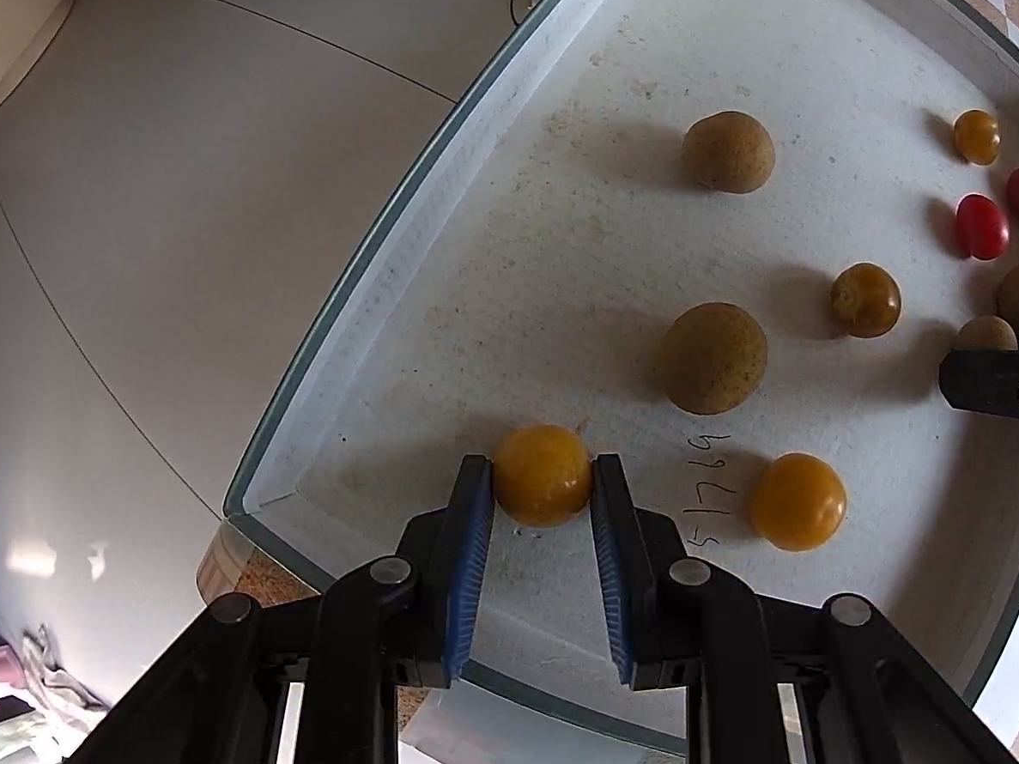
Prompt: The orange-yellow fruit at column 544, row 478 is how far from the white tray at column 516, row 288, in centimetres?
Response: approx. 5.3 cm

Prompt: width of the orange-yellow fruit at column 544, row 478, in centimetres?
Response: approx. 2.2 cm

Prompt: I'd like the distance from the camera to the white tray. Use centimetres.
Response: approx. 14.1 cm

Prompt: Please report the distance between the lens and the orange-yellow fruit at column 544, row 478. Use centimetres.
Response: approx. 11.1 cm

